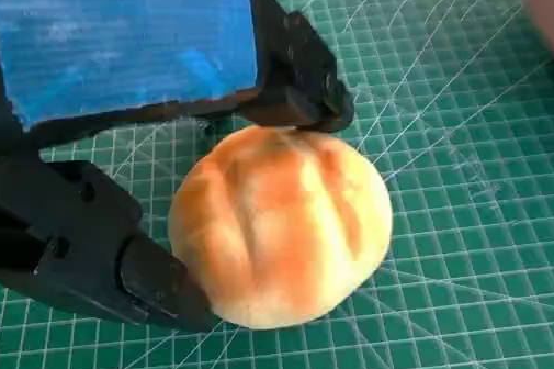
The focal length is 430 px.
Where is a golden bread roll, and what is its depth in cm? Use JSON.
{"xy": [281, 216], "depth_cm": 12.4}
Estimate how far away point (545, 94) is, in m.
0.203
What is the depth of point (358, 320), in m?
0.158
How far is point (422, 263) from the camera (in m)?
0.167
